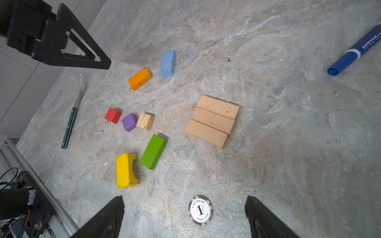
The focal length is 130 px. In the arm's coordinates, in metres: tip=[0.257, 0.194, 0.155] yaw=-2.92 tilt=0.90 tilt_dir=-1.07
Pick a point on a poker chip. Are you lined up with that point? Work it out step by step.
Poker chip: pixel (200, 210)
Going straight down, the gripper lands at: (211, 193)
Offset right in the image ≈ -0.020 m
Offset up in the image ≈ -0.023 m
Image right, in the arm's axes = (cos(yaw), sin(yaw)) = (cos(-2.92), sin(-2.92)) = (-0.976, -0.220)
Image up, in the arm's axes = (-sin(yaw), cos(yaw)) = (0.220, -0.976)
Move = offset right × image right + offset up × image up = -0.020 × (-0.976, -0.220) + (-0.023) × (0.220, -0.976) = (0.014, 0.027) m
New position = tip + move = (0.257, 0.194) + (0.014, 0.027) = (0.271, 0.221) m
Length of the move = √(0.014² + 0.027²) = 0.030 m
Lined up (within 0.02 m)? 0.030 ≥ 0.02, so no
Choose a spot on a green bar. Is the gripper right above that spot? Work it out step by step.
Green bar: pixel (153, 151)
Going straight down, the gripper lands at: (211, 193)
Offset right in the image ≈ -0.104 m
Offset up in the image ≈ 0.071 m
Image right, in the arm's axes = (cos(yaw), sin(yaw)) = (cos(-2.92), sin(-2.92)) = (-0.976, -0.220)
Image up, in the arm's axes = (-sin(yaw), cos(yaw)) = (0.220, -0.976)
Move = offset right × image right + offset up × image up = -0.104 × (-0.976, -0.220) + 0.071 × (0.220, -0.976) = (0.117, -0.046) m
New position = tip + move = (0.257, 0.194) + (0.117, -0.046) = (0.374, 0.148) m
Length of the move = √(0.117² + (-0.046)²) = 0.126 m
Lined up (within 0.02 m)? 0.126 ≥ 0.02, so no
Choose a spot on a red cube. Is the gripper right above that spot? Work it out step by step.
Red cube: pixel (112, 115)
Going straight down, the gripper lands at: (211, 193)
Offset right in the image ≈ -0.223 m
Offset up in the image ≈ 0.164 m
Image right, in the arm's axes = (cos(yaw), sin(yaw)) = (cos(-2.92), sin(-2.92)) = (-0.976, -0.220)
Image up, in the arm's axes = (-sin(yaw), cos(yaw)) = (0.220, -0.976)
Move = offset right × image right + offset up × image up = -0.223 × (-0.976, -0.220) + 0.164 × (0.220, -0.976) = (0.254, -0.111) m
New position = tip + move = (0.257, 0.194) + (0.254, -0.111) = (0.511, 0.083) m
Length of the move = √(0.254² + (-0.111)²) = 0.277 m
Lined up (within 0.02 m)? 0.277 ≥ 0.02, so no
